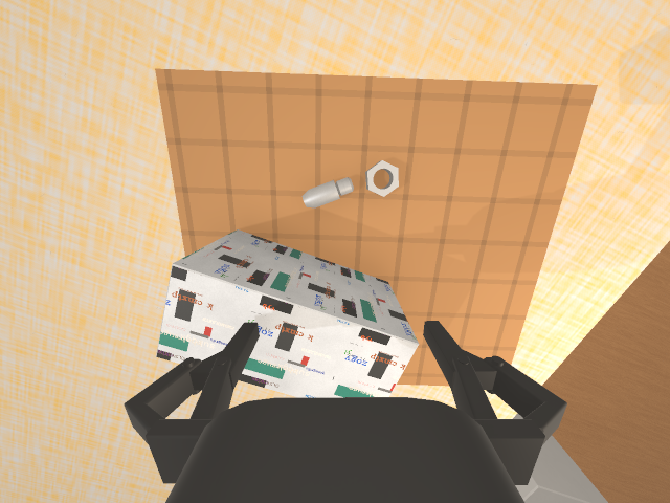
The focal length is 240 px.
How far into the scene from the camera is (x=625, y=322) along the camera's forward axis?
1.223 m

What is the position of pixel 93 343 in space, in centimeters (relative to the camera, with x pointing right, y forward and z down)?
(-27.1, 26.7, 10.3)

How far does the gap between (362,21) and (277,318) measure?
224 millimetres

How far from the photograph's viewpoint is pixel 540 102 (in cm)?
19.5

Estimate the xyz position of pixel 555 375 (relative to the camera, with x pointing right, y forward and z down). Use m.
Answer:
(1.228, 1.327, 0.691)

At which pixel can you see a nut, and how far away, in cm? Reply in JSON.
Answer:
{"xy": [392, 178], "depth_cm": 20.4}

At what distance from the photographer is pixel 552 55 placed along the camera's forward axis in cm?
18.6

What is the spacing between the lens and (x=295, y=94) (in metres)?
0.194

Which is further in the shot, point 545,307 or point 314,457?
point 545,307

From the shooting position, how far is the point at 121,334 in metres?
0.264

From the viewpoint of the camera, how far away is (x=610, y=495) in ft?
5.324

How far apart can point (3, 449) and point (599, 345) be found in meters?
2.090

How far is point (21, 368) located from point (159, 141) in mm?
324

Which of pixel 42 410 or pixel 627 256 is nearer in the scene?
pixel 627 256

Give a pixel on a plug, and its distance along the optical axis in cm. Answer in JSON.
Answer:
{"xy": [327, 193], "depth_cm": 20.1}

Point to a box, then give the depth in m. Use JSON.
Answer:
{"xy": [295, 315], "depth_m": 0.145}

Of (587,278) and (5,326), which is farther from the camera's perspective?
(5,326)

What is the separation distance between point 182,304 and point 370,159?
178 millimetres

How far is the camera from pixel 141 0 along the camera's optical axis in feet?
0.581

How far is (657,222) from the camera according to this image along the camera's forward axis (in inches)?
8.81
